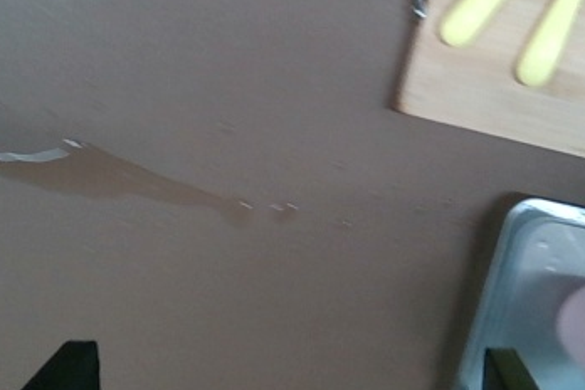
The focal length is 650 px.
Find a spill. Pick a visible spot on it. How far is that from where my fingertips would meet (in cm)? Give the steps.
Where the fingertips would meet: pixel (292, 383), depth: about 16.4 cm
Spill: pixel (76, 167), depth: about 42.5 cm
Forward = object depth - fingertip depth = 42.5 - 16.4 = 26.1 cm
Right of the fingertips: about -15.7 cm
Down from the fingertips: about -4.2 cm
Distance = sqrt(forward^2 + right^2 + down^2) = sqrt(26.1^2 + (-15.7)^2 + (-4.2)^2) = 30.7 cm
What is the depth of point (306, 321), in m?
0.463
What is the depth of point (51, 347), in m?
0.446
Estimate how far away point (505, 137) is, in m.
0.445
